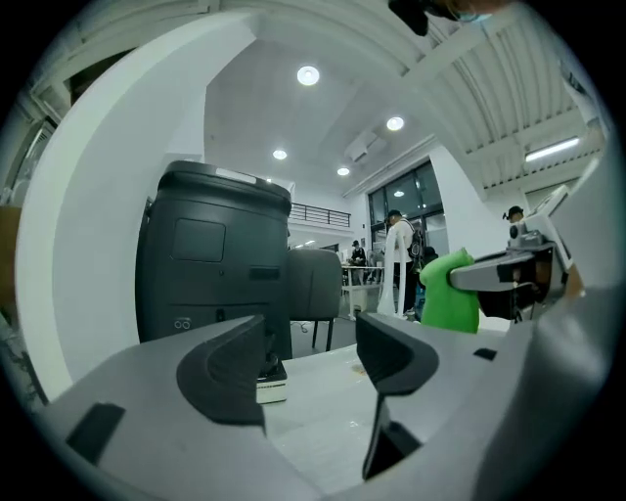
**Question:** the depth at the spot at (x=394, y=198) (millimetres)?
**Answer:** 5117 millimetres.

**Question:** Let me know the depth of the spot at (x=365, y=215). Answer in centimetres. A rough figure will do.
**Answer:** Approximately 623 centimetres.

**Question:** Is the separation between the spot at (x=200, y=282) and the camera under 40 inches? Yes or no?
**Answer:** Yes

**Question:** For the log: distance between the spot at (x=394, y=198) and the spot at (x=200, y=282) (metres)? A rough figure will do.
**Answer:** Best guess: 6.26 metres.

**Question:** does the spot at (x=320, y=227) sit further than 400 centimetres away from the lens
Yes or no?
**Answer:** Yes

